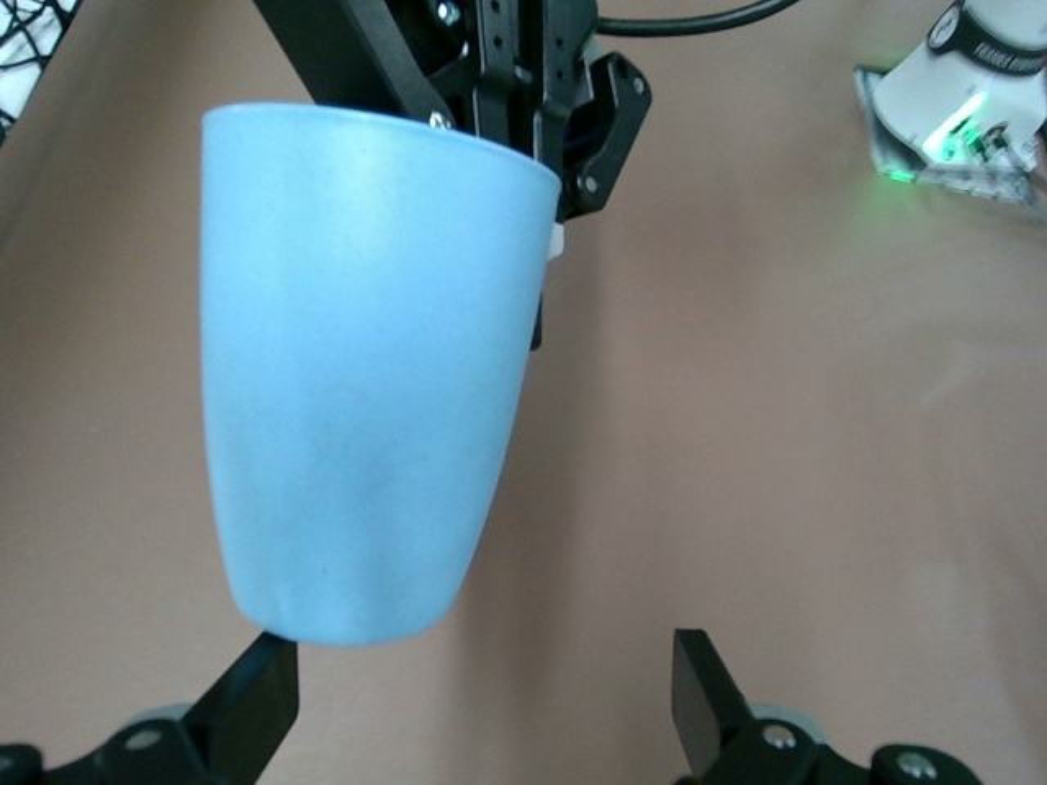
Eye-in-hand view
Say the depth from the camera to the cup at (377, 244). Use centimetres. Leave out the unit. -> 12.8
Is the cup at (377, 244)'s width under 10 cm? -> yes
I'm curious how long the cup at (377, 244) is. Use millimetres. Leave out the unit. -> 111
